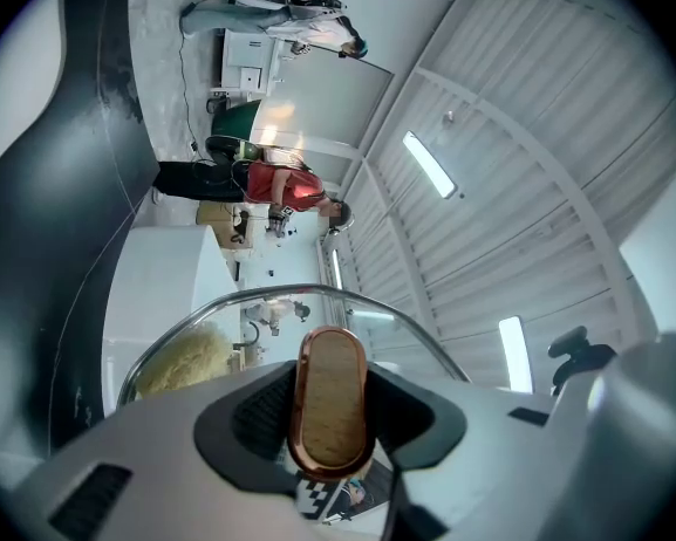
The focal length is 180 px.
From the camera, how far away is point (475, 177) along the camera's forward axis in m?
1.538

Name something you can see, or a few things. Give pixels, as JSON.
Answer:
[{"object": "pale yellow scrubber", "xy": [185, 361]}]

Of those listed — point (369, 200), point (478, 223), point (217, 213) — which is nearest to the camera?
point (478, 223)

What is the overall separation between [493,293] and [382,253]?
198.0 cm

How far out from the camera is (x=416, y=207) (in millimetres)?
2417

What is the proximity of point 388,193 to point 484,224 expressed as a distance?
1840mm

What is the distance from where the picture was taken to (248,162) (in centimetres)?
99.3

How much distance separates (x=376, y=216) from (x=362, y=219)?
0.539 metres

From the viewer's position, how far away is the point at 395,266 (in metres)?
2.856

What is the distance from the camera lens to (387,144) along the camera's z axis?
2.930 meters

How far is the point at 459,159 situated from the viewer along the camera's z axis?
1.673 metres

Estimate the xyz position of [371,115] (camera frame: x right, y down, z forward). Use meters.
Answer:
(0.660, -2.904, 2.676)

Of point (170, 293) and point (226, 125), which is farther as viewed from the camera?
point (226, 125)

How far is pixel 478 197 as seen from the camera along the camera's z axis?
153.7cm

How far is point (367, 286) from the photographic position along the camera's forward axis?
3650mm

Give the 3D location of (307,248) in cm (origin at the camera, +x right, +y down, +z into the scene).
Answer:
(-89.4, -64.2, 512.2)

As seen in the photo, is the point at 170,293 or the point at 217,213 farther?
the point at 217,213

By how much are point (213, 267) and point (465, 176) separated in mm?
2634
